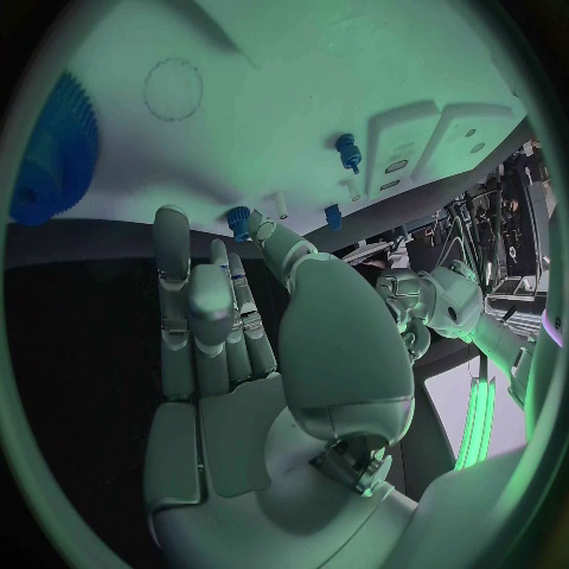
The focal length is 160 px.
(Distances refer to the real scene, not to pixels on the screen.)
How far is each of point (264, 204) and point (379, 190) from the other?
0.14 meters

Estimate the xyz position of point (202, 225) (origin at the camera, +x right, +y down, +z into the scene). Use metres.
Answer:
(-0.073, -0.044, 0.135)

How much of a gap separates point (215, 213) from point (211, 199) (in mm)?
19

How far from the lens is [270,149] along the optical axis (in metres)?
0.08

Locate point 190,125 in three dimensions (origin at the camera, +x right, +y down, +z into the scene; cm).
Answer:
(-4.0, -5.7, 5.0)

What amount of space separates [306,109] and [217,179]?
6.4cm

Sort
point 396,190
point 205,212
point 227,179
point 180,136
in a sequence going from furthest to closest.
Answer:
point 396,190 > point 205,212 > point 227,179 > point 180,136

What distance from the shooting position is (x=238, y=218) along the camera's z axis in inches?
5.08

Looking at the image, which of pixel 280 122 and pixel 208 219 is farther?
pixel 208 219

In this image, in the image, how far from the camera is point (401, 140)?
78 mm

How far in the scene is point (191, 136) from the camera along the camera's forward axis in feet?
0.18

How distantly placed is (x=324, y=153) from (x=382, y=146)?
0.04m

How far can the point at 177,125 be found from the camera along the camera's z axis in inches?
1.87

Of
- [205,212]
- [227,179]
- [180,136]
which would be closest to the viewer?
[180,136]

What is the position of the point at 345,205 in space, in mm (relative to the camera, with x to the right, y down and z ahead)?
(91, -88, 200)

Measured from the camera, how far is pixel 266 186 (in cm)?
11.8

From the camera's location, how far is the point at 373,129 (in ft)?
0.25

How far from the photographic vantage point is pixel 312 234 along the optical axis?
0.30 metres

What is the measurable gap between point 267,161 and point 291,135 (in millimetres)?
22

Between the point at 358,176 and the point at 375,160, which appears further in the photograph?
the point at 358,176

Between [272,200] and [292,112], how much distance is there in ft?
0.26

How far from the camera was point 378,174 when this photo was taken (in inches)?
4.78

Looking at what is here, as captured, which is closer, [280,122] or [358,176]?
[280,122]
